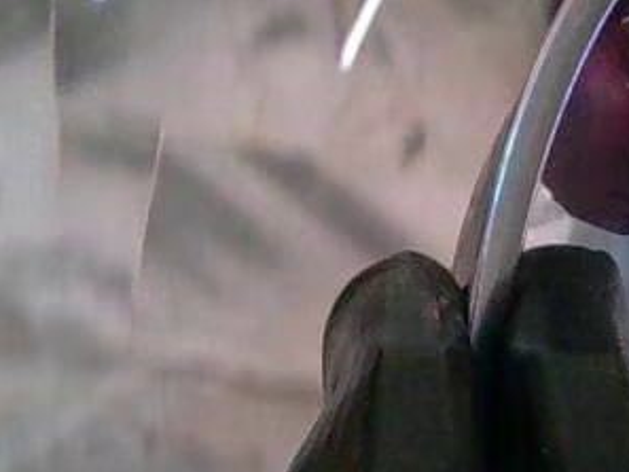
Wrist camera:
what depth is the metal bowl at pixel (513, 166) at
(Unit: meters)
0.092 m
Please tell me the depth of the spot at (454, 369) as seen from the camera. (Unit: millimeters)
73 mm
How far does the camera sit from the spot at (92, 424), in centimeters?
89.6 cm
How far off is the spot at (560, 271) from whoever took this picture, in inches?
3.3 in
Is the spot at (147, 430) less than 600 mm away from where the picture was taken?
No
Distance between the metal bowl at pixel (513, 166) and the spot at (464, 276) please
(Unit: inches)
0.5 in
